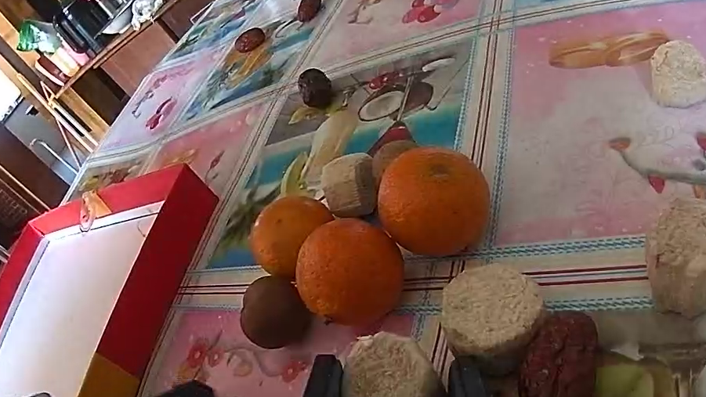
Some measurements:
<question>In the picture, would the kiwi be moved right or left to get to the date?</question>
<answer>right</answer>
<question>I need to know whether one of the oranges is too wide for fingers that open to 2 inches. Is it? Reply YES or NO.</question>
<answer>NO.</answer>
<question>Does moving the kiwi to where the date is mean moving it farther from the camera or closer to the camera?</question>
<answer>closer</answer>
